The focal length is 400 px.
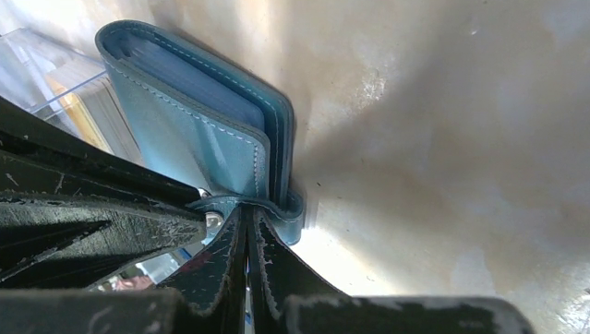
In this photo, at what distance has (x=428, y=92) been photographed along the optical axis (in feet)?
0.258

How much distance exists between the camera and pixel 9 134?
0.100m

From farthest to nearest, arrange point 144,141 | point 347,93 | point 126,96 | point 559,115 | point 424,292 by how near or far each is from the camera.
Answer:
point 144,141
point 126,96
point 424,292
point 347,93
point 559,115

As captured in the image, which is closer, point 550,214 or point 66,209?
point 550,214

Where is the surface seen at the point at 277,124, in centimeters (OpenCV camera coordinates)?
(-0.5, -1.3, 11.7)

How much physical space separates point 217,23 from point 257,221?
0.060 metres

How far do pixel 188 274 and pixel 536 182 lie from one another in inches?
2.71

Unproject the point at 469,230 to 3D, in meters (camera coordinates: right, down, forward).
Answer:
(0.039, 0.014, 0.093)

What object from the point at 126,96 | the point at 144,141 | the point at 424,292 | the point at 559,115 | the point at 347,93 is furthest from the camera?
the point at 144,141

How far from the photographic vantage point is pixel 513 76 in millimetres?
66

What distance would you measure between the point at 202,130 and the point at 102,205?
1.49 inches

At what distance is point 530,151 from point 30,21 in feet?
1.107

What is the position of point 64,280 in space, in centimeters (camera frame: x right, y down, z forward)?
(-7.7, 3.8, 12.7)

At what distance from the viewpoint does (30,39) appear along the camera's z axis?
27.9 centimetres

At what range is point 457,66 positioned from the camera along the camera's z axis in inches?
2.81

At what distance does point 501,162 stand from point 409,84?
0.073 ft

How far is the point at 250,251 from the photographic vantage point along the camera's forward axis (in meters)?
0.101

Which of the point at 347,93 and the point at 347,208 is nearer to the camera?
the point at 347,93

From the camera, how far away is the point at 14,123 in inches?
4.08

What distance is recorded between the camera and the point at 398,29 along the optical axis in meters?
0.075

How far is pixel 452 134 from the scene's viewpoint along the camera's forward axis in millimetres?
81

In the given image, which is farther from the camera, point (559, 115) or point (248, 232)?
point (248, 232)

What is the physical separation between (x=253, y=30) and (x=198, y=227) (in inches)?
2.83
